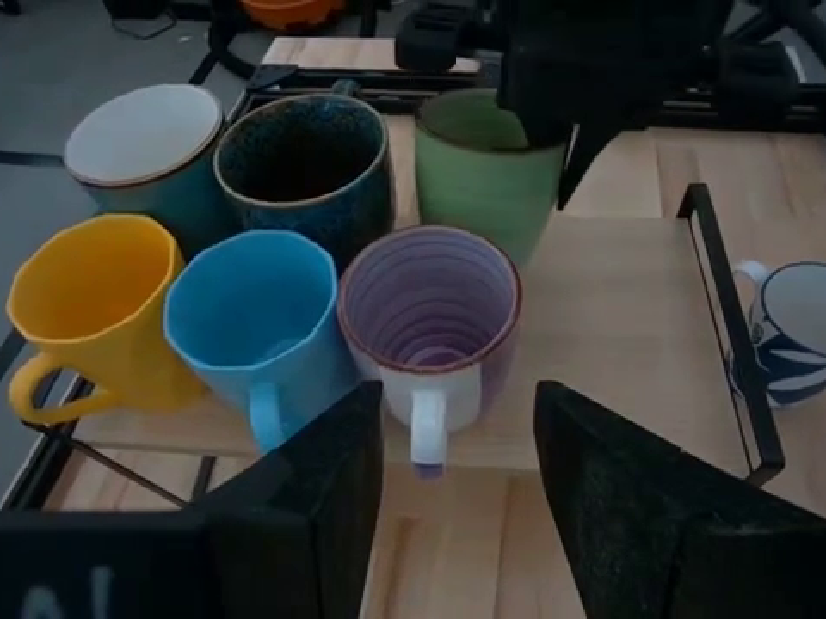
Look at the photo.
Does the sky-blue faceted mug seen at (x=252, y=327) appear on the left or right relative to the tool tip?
left
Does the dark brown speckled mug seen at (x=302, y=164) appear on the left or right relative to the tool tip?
left
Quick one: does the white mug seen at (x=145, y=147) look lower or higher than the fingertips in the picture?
higher
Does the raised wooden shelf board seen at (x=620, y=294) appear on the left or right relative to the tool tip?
right
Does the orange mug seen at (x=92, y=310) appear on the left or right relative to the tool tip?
left
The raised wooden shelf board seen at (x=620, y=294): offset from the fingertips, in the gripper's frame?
right by 12.4 cm, down by 6.0 cm, forward by 26.0 cm
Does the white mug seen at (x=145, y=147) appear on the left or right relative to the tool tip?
left
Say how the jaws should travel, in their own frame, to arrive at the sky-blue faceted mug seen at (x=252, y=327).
left by 10.9 cm, down by 6.3 cm, forward by 20.8 cm
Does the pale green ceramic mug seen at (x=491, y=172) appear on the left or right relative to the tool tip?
right
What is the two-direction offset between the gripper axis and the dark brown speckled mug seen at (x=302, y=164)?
left by 8.5 cm, up by 2.5 cm
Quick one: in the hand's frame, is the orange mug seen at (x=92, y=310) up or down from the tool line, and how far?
down by 5.3 cm
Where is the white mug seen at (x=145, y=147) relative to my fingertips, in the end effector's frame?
left by 16.7 cm, up by 3.8 cm, forward by 23.2 cm
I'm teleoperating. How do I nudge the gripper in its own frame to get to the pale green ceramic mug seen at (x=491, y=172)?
right by 2.7 cm, up by 2.6 cm, forward by 20.2 cm
